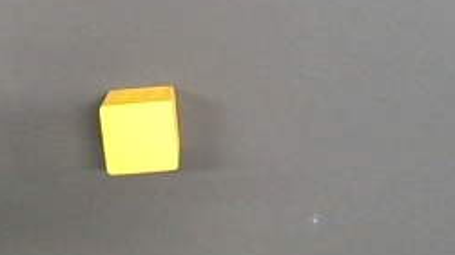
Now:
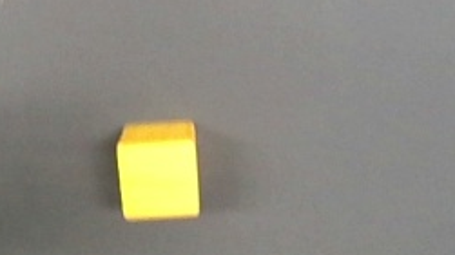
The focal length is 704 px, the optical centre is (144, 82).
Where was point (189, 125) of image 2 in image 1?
[169, 88]
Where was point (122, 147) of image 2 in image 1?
[105, 110]
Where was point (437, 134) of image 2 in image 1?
[403, 92]
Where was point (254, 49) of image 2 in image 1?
[228, 15]
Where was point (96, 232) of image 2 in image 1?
[85, 192]
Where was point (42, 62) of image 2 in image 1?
[29, 32]
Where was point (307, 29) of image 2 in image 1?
out of view
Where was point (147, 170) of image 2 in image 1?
[129, 130]
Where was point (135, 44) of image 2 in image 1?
[115, 13]
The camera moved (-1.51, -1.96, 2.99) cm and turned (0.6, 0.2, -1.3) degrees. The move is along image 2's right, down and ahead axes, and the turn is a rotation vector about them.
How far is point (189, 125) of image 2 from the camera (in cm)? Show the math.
Same point in image 1: (169, 88)
Lens distortion: small
Without the rotation = (169, 88) rotated by (-0.6, -0.2, 1.3) degrees = (166, 96)
Disparity in y = 96 − 125 = -29 px
Pixels from centre = 96 − 82 = 14 px
Depth = (focal length × move down − pixels from centre × move ahead) ÷ disparity = (704 × (-1.96) − 14 × 2.99) ÷ (-29) = (-1379.84 − 41.86) ÷ (-29) = -1421.7 ÷ (-29) = 49.0 cm
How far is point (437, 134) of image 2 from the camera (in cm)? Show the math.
Same point in image 1: (403, 92)
Lens distortion: small
Without the rotation = (403, 92) rotated by (-0.6, -0.2, 1.3) degrees = (400, 105)
Disparity in x = 400 − 437 = -37 px
Pixels from centre = 400 − 144 = 256 px
Depth = (focal length × move right − pixels from centre × move ahead) ÷ disparity = (704 × (-1.51) − 256 × 2.99) ÷ (-37) = (-1063.04 − 765.44) ÷ (-37) = -1828.48 ÷ (-37) = 49.4 cm
